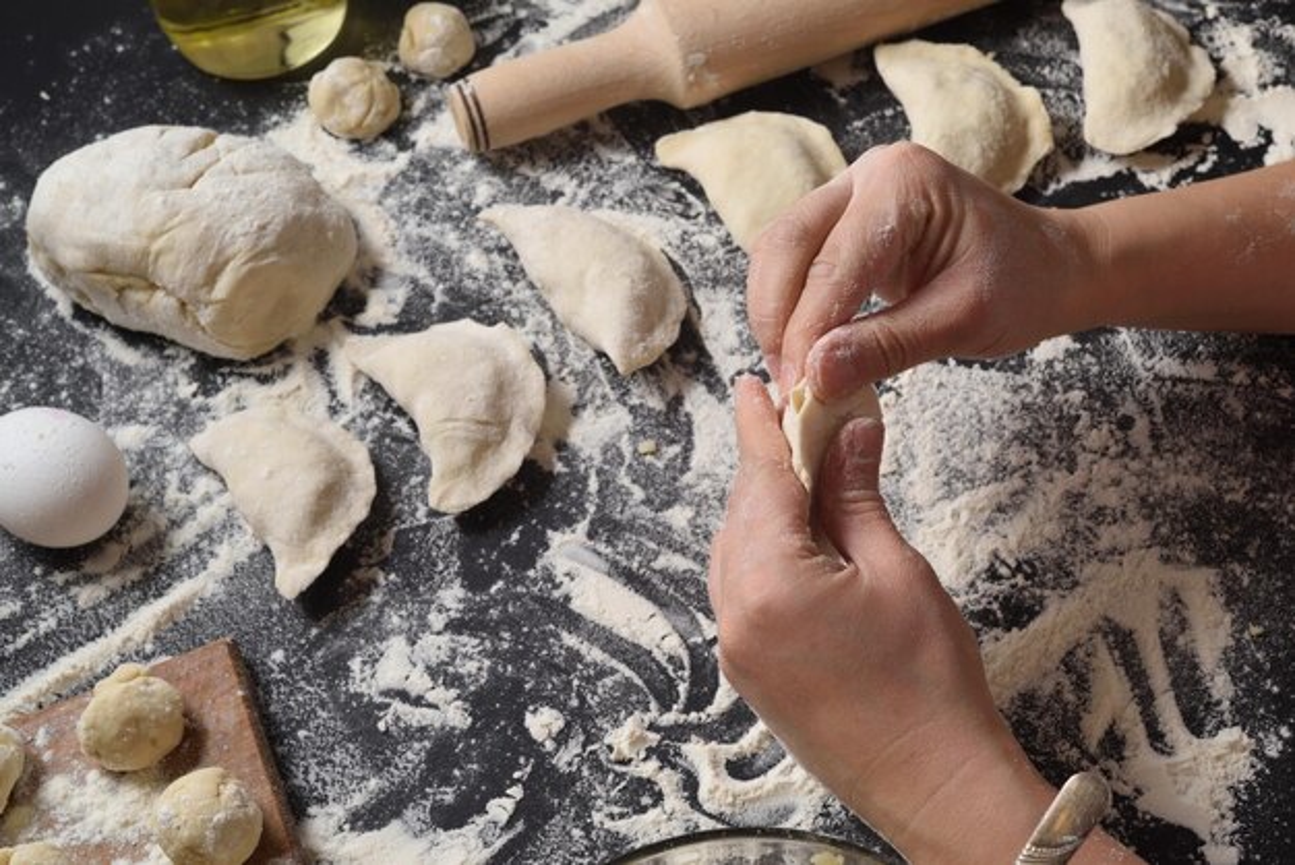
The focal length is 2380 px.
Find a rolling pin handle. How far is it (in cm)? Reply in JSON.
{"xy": [561, 85], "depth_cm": 107.7}
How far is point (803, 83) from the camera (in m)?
1.12
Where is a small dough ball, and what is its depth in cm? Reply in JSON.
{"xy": [131, 721], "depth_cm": 94.1}
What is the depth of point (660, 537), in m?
1.01
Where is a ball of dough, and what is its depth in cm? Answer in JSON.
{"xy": [193, 239], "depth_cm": 102.2}
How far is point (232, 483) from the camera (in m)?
1.01
